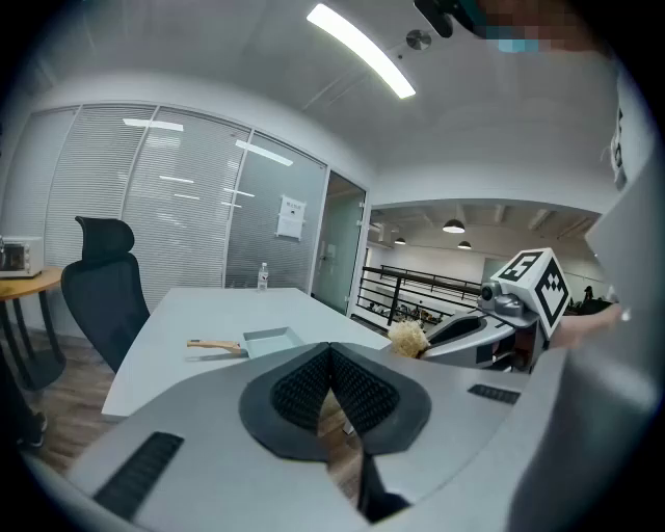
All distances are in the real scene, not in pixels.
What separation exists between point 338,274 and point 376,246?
156.9cm

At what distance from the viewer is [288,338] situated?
541 millimetres

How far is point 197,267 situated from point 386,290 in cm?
279.4

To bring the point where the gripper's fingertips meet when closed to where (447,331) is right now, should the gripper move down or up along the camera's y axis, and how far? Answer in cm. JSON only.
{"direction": "down", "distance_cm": 2.9}

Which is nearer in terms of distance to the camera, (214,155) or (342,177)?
(214,155)

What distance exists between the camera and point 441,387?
47mm

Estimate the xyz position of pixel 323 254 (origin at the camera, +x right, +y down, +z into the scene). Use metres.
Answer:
(-0.068, -0.198, 2.433)

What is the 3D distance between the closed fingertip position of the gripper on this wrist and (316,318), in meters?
0.676

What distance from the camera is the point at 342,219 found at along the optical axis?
2492 mm

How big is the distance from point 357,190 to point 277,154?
138.2 centimetres

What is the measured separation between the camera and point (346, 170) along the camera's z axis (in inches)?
79.92

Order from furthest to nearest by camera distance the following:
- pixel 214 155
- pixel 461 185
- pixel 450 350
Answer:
pixel 461 185, pixel 214 155, pixel 450 350

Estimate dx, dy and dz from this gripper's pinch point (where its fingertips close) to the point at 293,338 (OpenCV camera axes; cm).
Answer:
(-13.4, 20.9, 42.5)

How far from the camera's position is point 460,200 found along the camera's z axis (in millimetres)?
1387

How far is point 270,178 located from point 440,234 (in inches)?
127.32

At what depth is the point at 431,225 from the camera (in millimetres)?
2908

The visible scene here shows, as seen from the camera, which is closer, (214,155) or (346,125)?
(214,155)

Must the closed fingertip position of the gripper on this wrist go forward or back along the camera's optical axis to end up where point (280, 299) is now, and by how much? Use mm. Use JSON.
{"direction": "forward", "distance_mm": 843}

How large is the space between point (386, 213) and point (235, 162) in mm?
2698

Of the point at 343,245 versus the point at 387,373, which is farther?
the point at 343,245

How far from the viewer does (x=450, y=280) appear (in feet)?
8.919

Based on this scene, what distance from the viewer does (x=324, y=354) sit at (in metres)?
0.096

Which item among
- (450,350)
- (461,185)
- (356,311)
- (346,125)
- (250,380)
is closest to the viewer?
(250,380)

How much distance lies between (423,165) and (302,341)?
2482 millimetres

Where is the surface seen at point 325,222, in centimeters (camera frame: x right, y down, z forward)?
(-3.4, -66.9, 232.9)

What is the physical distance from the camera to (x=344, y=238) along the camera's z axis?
2.507 m

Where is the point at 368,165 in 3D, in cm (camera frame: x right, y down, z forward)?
(66.5, -166.8, 227.2)
